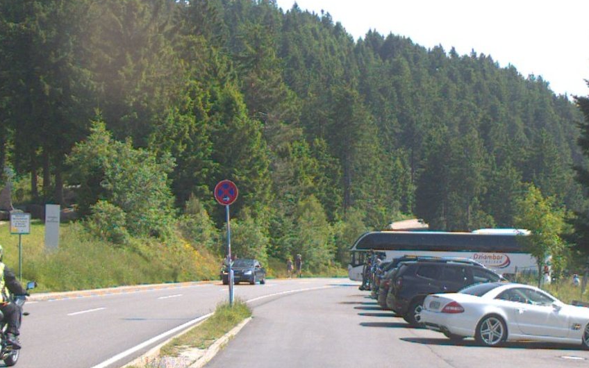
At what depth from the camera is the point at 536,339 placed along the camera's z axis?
23446mm

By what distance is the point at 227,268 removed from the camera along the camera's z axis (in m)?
76.6

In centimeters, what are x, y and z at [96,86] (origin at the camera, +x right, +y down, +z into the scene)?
(-1346, -630, 7708)

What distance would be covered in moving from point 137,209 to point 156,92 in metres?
14.0

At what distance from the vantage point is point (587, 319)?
937 inches

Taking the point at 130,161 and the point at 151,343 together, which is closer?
the point at 151,343

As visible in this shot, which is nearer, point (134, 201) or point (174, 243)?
point (134, 201)

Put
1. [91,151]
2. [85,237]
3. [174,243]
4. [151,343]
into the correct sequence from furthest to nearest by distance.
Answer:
[174,243], [91,151], [85,237], [151,343]

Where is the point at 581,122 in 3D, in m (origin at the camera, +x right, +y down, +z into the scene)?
(9.85, -2.01, 38.54)

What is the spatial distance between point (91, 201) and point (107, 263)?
11.9 m

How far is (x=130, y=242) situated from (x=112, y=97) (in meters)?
14.5

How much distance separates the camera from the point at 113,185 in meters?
68.6

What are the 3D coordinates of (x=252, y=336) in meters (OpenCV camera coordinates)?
(-0.86, 2.98, 22.85)

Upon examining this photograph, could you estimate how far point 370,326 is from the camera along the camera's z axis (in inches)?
1059

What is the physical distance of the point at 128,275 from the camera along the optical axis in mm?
60322

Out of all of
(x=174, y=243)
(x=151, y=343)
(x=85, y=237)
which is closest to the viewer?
(x=151, y=343)

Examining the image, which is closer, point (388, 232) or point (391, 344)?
point (391, 344)

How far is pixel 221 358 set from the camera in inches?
710

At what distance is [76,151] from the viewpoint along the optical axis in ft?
231

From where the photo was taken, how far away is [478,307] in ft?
75.7

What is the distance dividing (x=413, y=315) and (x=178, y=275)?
4320cm

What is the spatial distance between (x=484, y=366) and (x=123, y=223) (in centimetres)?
4902

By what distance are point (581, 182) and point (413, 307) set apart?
12.9 metres
